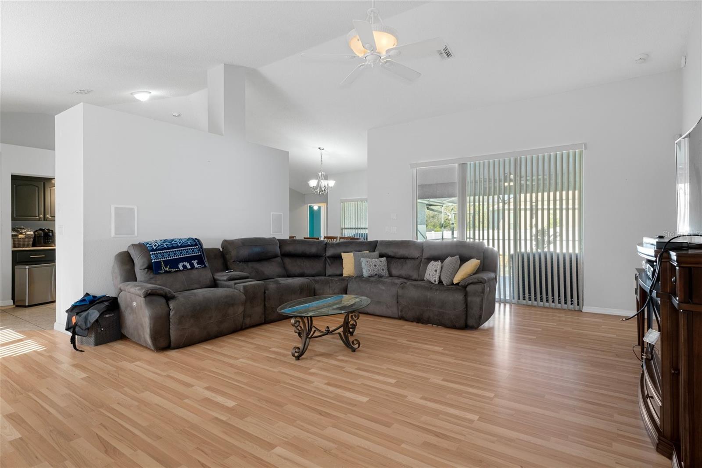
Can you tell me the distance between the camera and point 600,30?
3.70 m

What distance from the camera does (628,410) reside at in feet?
7.20

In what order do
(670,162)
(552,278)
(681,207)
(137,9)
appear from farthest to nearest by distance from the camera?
(552,278)
(670,162)
(137,9)
(681,207)

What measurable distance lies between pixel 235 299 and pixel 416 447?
2595 mm

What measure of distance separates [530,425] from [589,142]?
4165 millimetres

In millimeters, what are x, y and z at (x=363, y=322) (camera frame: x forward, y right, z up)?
(4391, 151, -1075)

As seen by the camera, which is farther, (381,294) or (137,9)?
(381,294)

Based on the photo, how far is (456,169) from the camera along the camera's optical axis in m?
5.96

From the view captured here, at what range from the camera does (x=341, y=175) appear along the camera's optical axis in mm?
10805

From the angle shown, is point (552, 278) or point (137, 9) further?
point (552, 278)

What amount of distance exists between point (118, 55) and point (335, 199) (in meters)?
7.12

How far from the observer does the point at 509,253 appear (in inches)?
216

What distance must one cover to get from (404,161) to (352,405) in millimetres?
4917

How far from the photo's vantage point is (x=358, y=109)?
6.20 meters

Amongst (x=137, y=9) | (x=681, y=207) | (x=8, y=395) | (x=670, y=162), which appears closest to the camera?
(x=8, y=395)

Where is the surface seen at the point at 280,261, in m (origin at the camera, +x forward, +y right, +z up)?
(5.42, -1.06, -0.42)

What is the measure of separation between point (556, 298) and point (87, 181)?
5974mm

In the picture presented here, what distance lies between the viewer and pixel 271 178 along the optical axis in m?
6.20

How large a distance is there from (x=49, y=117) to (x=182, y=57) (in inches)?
125

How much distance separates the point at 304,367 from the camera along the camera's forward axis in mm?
2932

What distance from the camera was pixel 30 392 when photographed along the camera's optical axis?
98.6 inches

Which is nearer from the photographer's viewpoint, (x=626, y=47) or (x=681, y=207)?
(x=681, y=207)

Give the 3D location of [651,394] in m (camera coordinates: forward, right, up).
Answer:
(1.95, 1.62, -0.86)
